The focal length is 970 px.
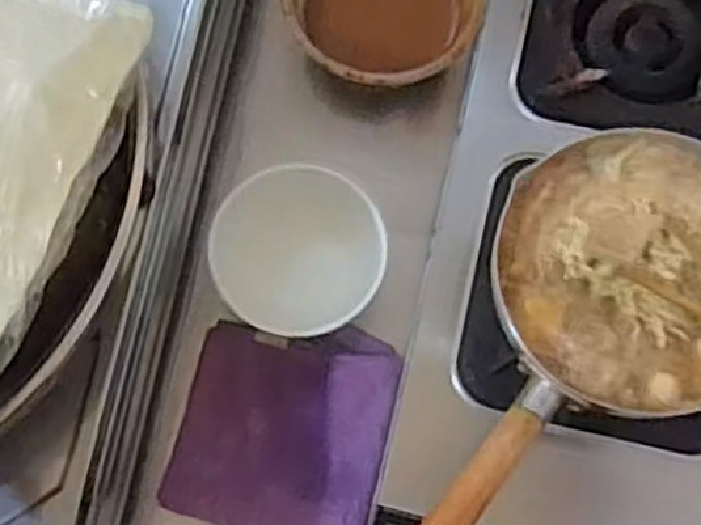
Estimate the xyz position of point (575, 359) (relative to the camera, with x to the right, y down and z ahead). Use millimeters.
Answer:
(138, 60, 606)

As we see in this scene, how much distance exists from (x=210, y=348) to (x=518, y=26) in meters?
0.346

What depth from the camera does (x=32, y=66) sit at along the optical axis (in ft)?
1.737

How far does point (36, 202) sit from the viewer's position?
517 millimetres

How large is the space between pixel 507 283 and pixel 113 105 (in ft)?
0.874

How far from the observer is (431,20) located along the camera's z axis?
80.9 centimetres

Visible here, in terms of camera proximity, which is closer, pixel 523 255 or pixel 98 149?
pixel 98 149

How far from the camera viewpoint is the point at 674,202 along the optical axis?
24.73 inches

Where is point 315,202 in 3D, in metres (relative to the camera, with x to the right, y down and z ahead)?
(-0.031, -0.050, 0.807)

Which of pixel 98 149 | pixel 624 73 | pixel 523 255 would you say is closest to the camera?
pixel 98 149

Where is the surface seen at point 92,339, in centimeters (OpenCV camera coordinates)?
(-17.5, 5.2, 64.6)

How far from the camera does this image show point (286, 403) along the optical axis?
0.748 metres

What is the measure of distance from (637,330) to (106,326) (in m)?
0.344

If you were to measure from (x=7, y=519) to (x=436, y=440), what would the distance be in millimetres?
288

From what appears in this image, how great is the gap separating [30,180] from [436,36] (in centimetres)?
40.9

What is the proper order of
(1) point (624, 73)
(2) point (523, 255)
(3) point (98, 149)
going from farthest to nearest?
(1) point (624, 73) > (2) point (523, 255) > (3) point (98, 149)

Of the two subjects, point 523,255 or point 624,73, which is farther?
point 624,73

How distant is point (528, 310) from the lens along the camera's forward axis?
24.19 inches

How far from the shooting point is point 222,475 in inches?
29.15

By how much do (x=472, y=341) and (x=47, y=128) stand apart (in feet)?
1.040

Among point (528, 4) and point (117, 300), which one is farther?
point (528, 4)

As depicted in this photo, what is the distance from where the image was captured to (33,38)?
542mm

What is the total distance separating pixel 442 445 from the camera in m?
0.661
